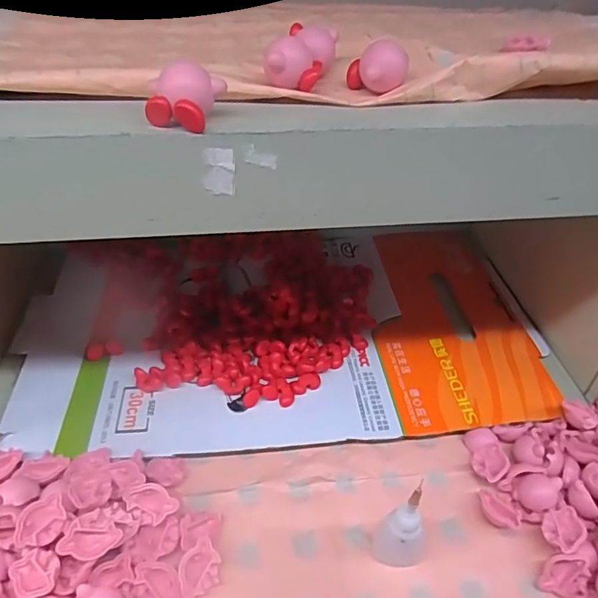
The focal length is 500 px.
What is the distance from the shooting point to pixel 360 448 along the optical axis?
42.7 centimetres

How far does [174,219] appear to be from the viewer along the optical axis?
0.28 meters

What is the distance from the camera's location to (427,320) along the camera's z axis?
0.54 m

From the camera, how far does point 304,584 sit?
0.35 metres

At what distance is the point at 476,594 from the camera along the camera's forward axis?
354 mm

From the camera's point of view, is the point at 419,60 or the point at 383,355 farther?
the point at 383,355

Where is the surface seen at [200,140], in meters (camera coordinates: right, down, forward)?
(-0.050, -0.081, 0.256)

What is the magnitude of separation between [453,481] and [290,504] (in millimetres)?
136

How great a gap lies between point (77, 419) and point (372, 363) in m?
0.27

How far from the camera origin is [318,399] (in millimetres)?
457

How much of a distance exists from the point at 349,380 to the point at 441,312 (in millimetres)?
145

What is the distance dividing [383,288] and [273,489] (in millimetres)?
263

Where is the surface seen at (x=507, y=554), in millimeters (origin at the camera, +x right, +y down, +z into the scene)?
(155, 190, 374)

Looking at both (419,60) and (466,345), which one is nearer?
(419,60)

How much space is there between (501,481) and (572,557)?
6.8 cm

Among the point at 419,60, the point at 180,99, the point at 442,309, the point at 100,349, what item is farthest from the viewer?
the point at 442,309

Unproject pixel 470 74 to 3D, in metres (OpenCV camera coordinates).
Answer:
(0.100, -0.130, 0.291)

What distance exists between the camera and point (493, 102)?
0.993 feet

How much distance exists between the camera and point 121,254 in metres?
0.59

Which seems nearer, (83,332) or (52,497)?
(52,497)

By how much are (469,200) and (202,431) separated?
0.920 ft

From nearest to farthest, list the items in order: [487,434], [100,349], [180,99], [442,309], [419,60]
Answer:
1. [180,99]
2. [419,60]
3. [487,434]
4. [100,349]
5. [442,309]

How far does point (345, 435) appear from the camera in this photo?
42.7cm
